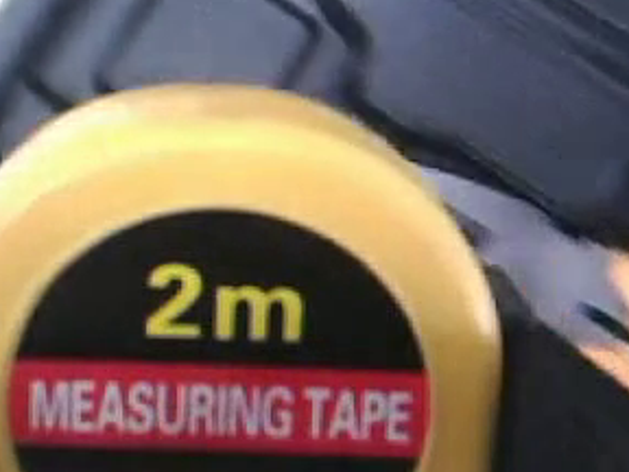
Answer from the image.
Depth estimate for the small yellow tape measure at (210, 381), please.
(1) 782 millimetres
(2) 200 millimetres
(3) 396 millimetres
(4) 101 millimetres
4
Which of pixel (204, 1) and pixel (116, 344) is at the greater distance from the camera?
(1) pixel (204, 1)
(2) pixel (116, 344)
1
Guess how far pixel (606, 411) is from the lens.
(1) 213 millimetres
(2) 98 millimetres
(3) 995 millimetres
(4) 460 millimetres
2
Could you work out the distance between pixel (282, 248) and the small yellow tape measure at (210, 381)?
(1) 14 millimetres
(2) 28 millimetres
1
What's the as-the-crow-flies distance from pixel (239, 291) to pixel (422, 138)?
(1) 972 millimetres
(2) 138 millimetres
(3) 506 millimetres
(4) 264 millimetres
2
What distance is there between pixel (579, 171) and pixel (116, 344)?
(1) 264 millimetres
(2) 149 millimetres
2
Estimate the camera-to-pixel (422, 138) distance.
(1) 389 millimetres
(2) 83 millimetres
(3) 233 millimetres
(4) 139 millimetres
3
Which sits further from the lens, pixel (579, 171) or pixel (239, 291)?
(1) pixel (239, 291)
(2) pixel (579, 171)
2
